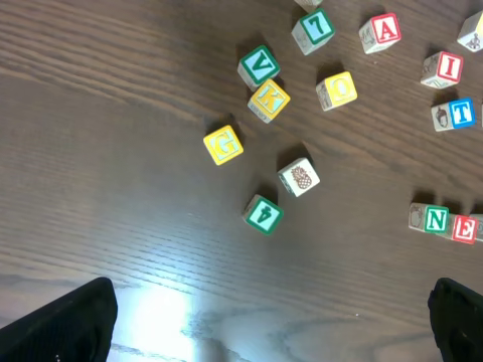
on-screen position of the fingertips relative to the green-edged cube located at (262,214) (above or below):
below
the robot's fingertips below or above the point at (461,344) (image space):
above
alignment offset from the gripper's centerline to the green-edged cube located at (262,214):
7 mm left and 101 mm down
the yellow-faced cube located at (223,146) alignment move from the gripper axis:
44 mm left and 37 mm down
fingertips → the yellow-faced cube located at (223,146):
236 mm
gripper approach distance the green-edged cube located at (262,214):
208 mm
